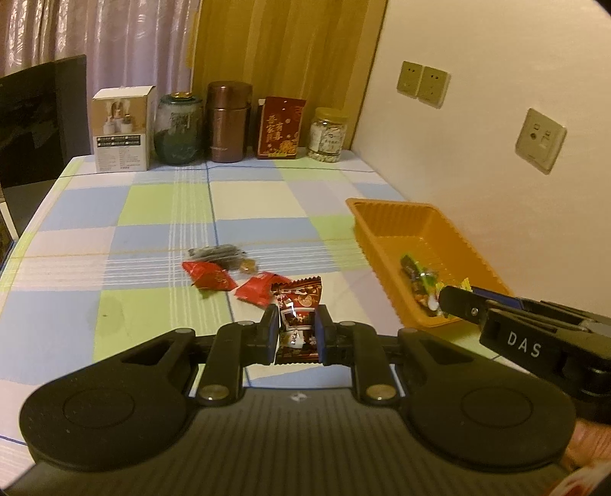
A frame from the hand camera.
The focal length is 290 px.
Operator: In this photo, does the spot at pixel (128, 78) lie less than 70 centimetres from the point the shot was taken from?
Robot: No
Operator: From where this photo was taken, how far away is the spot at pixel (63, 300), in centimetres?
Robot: 28.3 centimetres
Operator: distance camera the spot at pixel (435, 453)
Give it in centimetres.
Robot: 3.9 centimetres
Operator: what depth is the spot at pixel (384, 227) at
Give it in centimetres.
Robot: 52.0 centimetres
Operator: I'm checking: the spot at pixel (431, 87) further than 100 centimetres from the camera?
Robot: No
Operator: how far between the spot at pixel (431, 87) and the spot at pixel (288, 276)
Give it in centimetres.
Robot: 53.7 centimetres
